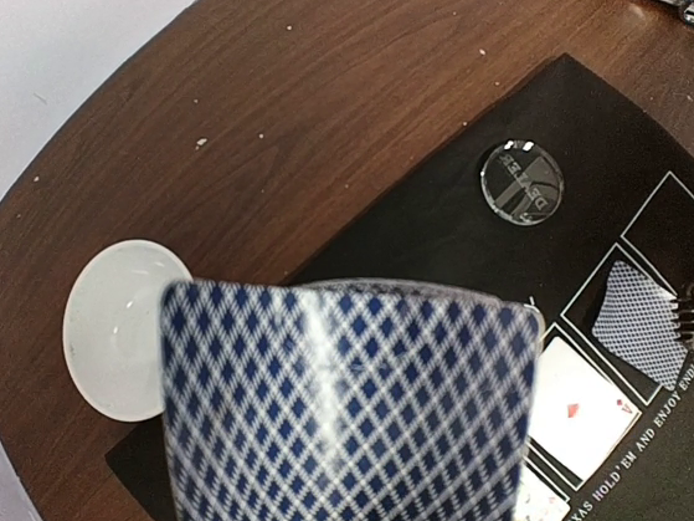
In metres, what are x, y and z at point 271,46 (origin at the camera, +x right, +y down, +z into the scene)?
(-0.071, -0.196, 0.346)

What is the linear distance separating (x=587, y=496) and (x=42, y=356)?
45.4cm

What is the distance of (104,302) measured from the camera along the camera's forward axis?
26.6cm

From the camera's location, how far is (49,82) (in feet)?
1.098

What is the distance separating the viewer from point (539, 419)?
0.237 meters

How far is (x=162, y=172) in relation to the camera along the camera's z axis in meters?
0.329

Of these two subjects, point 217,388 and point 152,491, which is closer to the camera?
point 217,388

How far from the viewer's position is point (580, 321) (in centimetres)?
24.7

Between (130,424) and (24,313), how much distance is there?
168 millimetres

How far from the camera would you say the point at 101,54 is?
35.6cm

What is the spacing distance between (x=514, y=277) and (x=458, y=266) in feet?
0.127

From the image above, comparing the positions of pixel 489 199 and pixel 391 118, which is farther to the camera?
pixel 391 118

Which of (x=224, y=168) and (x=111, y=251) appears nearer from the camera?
(x=111, y=251)

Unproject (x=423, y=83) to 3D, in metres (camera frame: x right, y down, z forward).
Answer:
(0.061, -0.142, 0.313)

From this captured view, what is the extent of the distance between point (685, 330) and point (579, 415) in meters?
0.107

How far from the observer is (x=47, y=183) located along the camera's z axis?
0.354m

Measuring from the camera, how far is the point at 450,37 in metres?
0.321

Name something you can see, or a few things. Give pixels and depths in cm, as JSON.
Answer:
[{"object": "white dish", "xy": [126, 330], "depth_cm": 27.6}]
